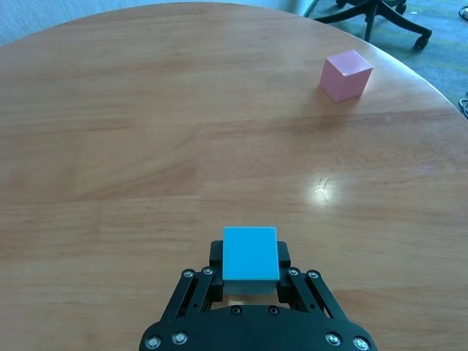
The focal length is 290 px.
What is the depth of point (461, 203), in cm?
20.7
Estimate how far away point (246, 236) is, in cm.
15.2
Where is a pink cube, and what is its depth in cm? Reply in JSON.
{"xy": [346, 71], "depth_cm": 24.9}
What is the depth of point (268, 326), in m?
0.100
